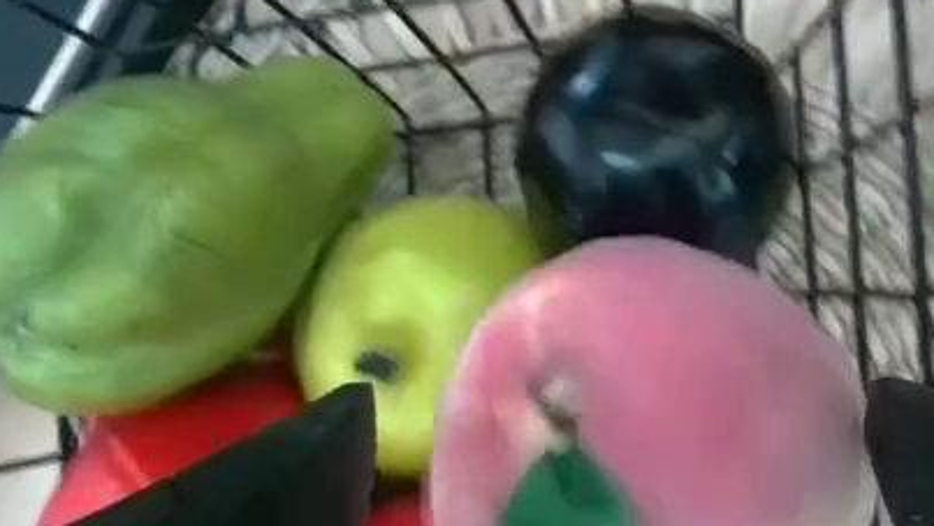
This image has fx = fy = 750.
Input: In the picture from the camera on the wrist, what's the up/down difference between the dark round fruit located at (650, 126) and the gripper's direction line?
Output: 1.3 in up
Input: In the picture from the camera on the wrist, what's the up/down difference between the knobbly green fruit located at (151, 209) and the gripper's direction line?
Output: 0.8 in up
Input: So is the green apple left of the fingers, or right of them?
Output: left
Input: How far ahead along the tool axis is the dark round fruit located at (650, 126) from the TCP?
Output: 2.2 in
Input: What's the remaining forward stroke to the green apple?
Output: 2.0 in
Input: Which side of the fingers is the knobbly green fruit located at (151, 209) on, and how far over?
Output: 3.3 in left
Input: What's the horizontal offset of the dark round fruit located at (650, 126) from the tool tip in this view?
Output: 0.4 in right
